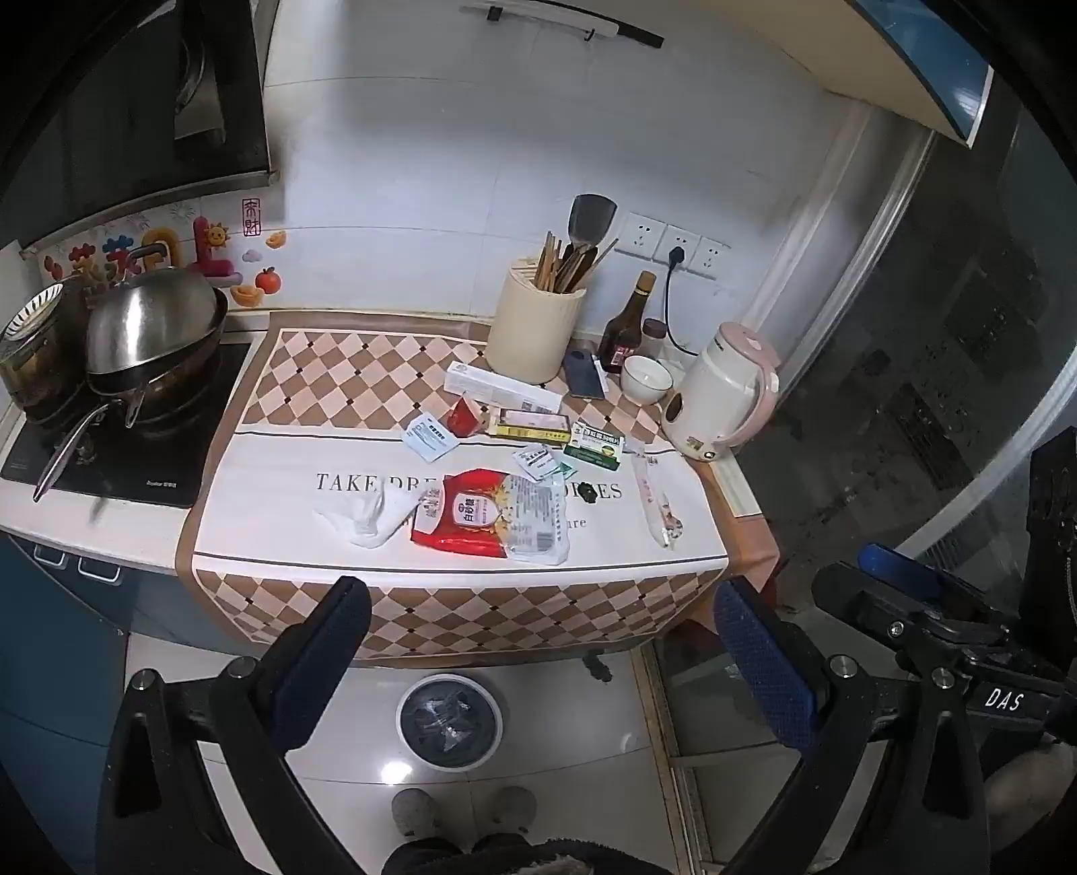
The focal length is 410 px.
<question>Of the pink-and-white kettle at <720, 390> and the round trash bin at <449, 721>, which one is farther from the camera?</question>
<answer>The round trash bin lies farther out.</answer>
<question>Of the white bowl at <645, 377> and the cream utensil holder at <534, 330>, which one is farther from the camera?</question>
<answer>The white bowl lies farther out.</answer>
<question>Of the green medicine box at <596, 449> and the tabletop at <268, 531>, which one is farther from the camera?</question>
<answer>The green medicine box lies farther out.</answer>
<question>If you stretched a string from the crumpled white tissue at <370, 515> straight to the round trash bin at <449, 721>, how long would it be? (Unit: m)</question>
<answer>They're about 0.753 meters apart.</answer>
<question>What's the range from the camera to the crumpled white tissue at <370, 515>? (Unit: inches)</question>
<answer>The camera is 20.5 inches from the crumpled white tissue at <370, 515>.</answer>
